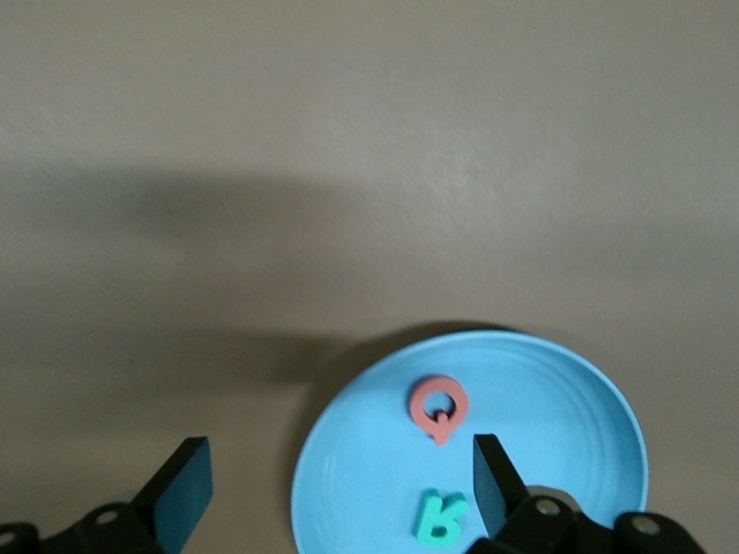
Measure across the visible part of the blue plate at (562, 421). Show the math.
Actual size ≈ 18.0 cm
Edges: (295, 473), (631, 411)
Size in pixels = √((631 - 295)² + (473 - 411)²) = 342 px
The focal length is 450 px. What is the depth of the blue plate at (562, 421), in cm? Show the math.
Distance from the camera = focal length · actual size / size in pixels = 450 · 18.0 / 342 = 23.7 cm
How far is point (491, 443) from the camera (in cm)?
13.9
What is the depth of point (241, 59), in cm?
21.3
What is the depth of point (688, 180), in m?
0.242
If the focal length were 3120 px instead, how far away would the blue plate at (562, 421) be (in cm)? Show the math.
Distance from the camera = focal length · actual size / size in pixels = 3120 · 18.0 / 342 = 164.2 cm
